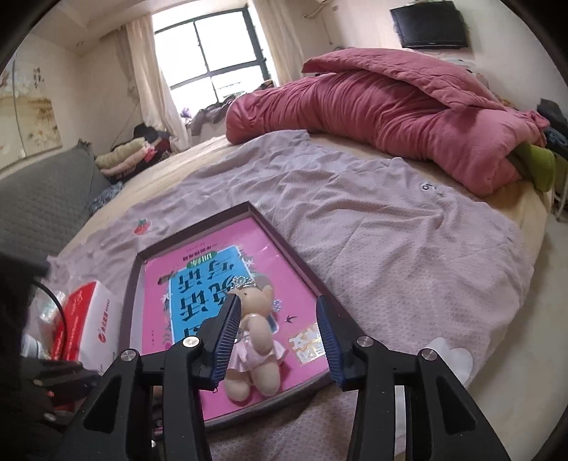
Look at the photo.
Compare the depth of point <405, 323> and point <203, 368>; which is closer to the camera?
point <203, 368>
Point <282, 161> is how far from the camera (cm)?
56.8
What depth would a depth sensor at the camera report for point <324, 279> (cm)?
22.3
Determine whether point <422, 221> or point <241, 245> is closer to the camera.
point <422, 221>
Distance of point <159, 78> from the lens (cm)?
182.0
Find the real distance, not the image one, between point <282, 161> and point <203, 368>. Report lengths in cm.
56.7
